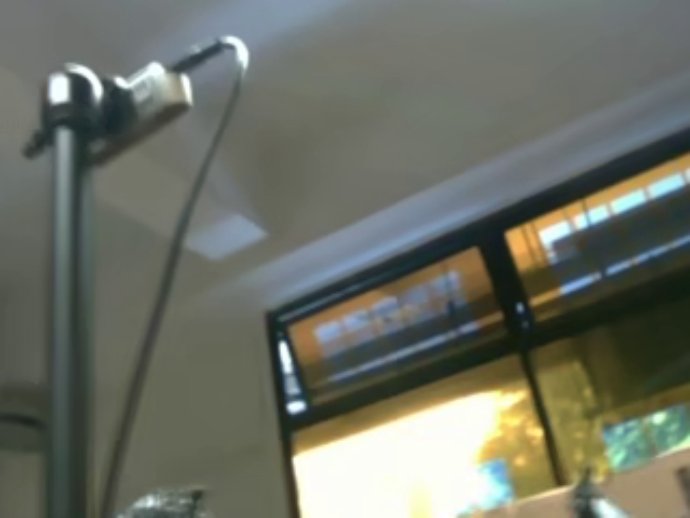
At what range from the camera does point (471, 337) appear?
328.8 cm

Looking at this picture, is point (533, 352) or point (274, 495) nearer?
point (533, 352)

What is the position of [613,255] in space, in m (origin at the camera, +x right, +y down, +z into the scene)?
(1.213, -0.015, 3.076)

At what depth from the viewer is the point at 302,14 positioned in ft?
8.339

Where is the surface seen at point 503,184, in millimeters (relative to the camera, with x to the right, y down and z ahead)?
(753, -350, 3267)

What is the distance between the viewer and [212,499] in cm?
350.7

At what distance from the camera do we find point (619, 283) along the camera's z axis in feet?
9.928

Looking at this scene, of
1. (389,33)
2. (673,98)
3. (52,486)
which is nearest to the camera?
(52,486)

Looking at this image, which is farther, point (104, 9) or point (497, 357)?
point (497, 357)

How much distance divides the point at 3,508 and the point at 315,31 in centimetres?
337.6

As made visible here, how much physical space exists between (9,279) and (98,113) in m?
3.636

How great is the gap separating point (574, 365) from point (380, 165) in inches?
48.49

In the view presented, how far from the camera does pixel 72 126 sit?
1.203 ft

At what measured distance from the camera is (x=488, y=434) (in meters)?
3.082

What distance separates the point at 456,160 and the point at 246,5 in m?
1.149

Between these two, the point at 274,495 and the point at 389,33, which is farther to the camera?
the point at 274,495

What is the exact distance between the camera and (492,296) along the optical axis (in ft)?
10.850

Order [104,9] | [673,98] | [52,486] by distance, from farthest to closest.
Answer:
[673,98] > [104,9] > [52,486]

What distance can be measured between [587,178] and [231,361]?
204.9 cm

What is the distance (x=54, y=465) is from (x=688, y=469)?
82.7cm

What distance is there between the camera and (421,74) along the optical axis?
109.10 inches

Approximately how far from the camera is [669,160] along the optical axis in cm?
310.8

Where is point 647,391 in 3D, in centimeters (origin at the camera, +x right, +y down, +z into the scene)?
(126.3, 55.1, 281.5)
